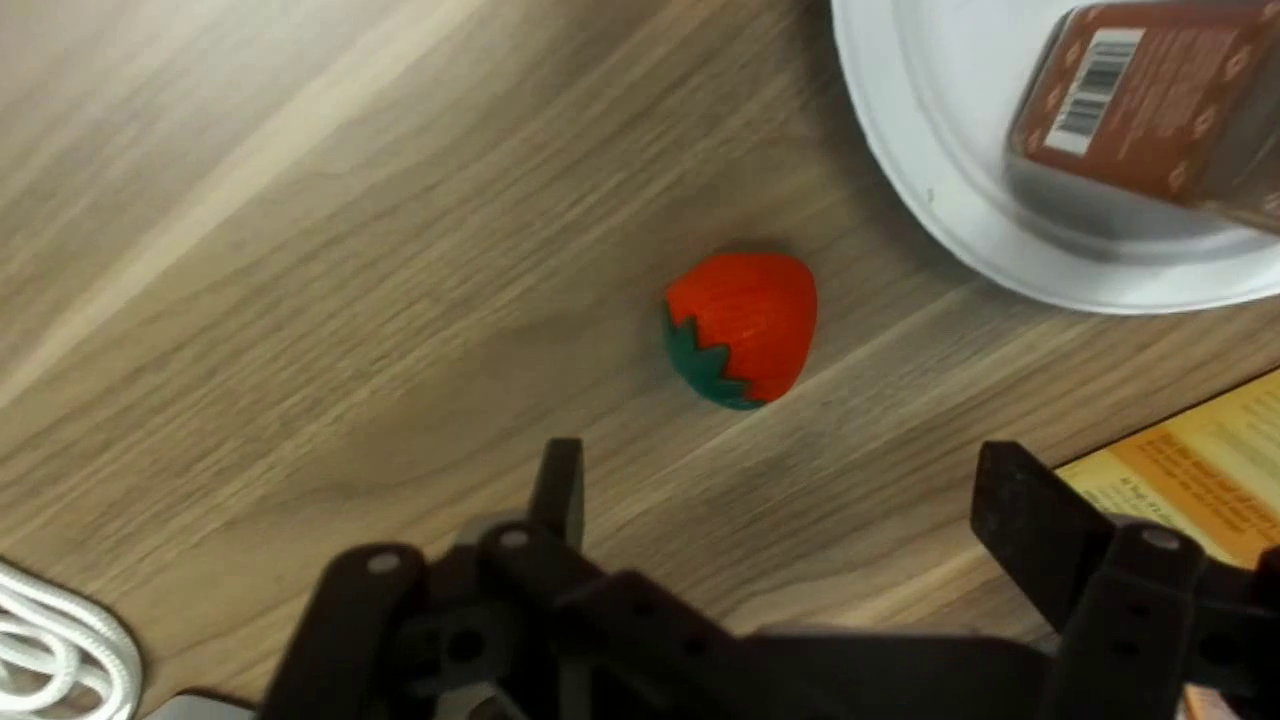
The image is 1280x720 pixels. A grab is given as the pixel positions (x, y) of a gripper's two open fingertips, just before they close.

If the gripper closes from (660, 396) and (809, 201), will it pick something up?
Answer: Yes

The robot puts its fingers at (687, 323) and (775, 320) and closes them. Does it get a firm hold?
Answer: No

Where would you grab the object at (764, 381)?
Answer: [[633, 352], [844, 260]]

